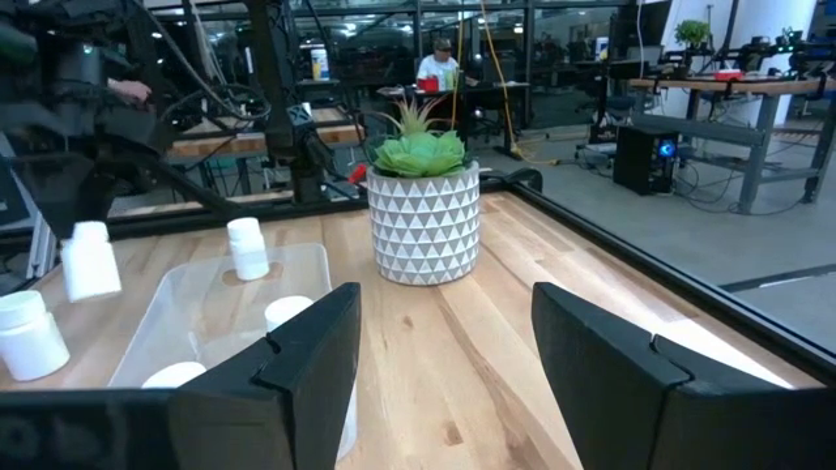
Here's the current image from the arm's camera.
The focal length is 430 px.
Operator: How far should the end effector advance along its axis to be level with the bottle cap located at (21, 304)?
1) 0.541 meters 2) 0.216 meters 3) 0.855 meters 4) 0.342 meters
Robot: 2) 0.216 meters
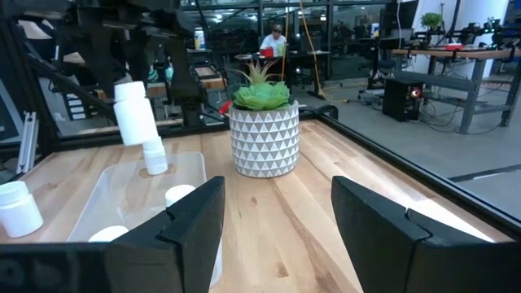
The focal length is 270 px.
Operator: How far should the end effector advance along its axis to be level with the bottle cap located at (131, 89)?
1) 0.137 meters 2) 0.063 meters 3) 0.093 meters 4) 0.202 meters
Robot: 4) 0.202 meters
